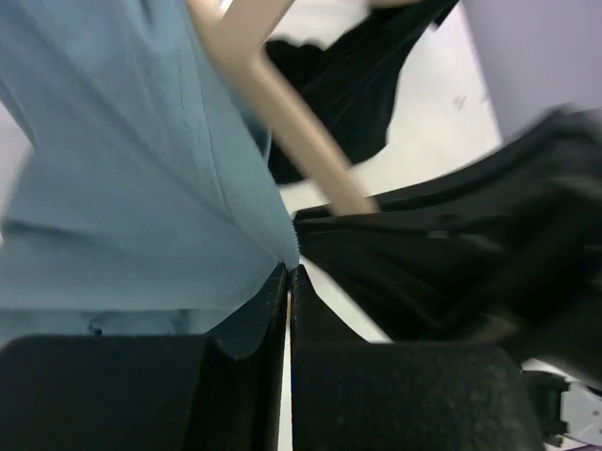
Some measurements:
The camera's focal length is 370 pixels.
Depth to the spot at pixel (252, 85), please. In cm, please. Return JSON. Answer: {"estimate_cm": 14.0}
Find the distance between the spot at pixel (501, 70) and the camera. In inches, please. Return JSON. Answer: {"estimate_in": 29.7}
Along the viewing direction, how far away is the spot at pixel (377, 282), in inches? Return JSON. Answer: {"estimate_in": 6.4}
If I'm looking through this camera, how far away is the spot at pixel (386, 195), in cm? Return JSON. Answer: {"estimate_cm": 16.1}
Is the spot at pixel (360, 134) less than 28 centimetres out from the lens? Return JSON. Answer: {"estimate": false}
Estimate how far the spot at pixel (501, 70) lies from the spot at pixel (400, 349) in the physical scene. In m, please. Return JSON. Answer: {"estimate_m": 0.891}
